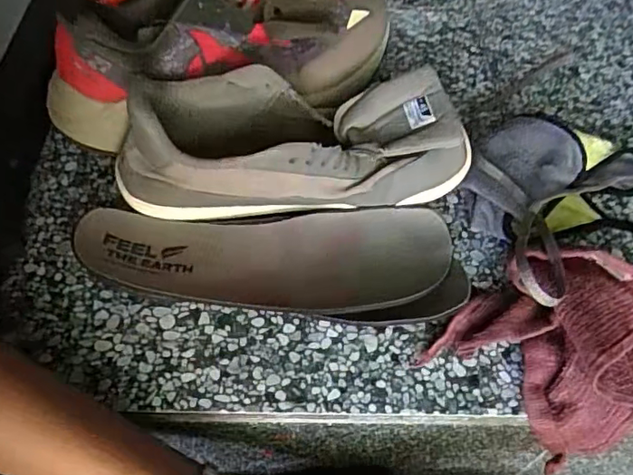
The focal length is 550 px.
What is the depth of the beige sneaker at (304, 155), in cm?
43.9
